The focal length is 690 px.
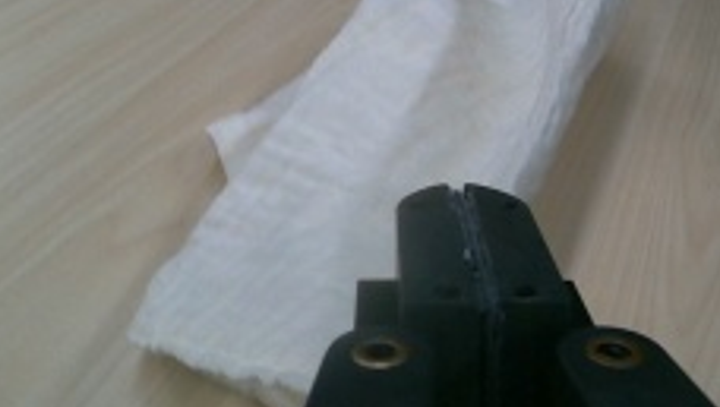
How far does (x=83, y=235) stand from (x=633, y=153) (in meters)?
0.220

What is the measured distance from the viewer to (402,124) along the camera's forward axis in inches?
7.83

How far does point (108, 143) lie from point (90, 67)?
44 millimetres

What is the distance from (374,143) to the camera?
19.6 centimetres

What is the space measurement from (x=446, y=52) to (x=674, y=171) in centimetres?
13.5

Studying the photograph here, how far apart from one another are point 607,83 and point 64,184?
239 millimetres

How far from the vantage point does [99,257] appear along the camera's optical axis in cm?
22.4

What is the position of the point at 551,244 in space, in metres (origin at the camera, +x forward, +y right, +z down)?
(0.252, 0.071, 0.015)

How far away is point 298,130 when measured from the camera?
203mm

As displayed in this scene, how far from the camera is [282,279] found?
17.3cm

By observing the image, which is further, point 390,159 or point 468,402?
point 390,159

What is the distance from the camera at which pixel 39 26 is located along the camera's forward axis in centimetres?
29.2

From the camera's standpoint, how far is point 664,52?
345 millimetres

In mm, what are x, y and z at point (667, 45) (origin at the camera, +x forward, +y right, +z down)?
(350, 161, -83)

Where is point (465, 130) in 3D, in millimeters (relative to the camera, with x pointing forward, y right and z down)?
(199, 31, -21)

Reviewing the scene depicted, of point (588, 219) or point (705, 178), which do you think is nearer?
point (588, 219)

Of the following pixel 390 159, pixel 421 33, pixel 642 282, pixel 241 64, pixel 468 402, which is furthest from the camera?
pixel 241 64

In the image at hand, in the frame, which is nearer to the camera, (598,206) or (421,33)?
(421,33)

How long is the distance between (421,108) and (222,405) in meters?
0.103

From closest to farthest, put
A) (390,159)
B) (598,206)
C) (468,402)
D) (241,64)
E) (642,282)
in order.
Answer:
(468,402) < (390,159) < (642,282) < (598,206) < (241,64)

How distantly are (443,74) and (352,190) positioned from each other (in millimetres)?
50

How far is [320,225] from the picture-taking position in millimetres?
183

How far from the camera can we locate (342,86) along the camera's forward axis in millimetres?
209
